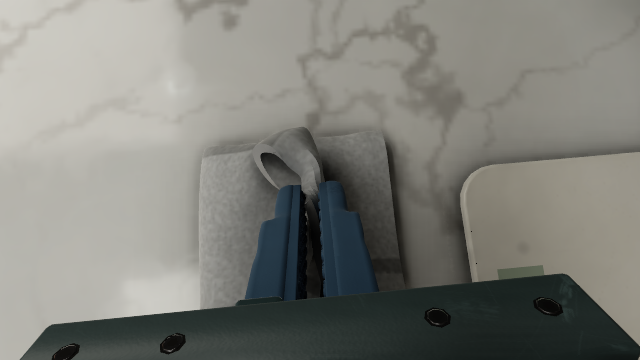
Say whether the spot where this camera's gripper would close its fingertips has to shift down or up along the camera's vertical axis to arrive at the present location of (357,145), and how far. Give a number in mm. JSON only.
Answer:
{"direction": "up", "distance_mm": 29}

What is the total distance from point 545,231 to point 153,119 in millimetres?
229

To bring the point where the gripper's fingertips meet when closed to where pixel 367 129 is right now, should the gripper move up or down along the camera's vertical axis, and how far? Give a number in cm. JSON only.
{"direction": "up", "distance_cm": 4.1}

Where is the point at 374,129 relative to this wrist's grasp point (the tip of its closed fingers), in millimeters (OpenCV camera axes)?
(36, -41, 52)

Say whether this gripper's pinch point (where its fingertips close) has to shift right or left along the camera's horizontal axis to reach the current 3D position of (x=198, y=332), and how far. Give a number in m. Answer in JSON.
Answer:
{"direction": "left", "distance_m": 0.020}

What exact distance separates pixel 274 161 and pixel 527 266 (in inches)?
5.53

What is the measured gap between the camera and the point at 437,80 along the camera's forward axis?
22.1 centimetres

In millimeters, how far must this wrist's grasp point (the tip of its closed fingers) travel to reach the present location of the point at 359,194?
42

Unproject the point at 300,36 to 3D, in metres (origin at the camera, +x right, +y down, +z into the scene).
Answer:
(-0.012, -0.090, 0.224)

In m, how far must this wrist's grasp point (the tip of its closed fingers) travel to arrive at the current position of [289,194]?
0.017

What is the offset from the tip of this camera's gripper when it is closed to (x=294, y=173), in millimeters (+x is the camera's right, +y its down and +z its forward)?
(-8, -13, 3)

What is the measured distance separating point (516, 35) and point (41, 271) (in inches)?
12.37

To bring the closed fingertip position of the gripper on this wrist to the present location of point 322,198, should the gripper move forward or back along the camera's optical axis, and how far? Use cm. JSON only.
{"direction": "back", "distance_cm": 1.9}

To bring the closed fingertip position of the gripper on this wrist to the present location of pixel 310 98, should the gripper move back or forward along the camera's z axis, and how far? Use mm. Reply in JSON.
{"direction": "forward", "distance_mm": 54}

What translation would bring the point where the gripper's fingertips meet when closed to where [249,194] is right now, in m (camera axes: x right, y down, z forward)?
(-0.032, -0.003, 0.015)

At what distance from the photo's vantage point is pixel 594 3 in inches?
9.08

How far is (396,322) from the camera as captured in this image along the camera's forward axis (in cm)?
6.8

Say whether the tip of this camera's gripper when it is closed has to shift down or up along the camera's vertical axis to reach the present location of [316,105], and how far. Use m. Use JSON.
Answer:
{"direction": "up", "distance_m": 0.055}

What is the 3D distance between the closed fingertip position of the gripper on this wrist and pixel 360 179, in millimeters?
44

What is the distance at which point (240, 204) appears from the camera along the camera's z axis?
178mm
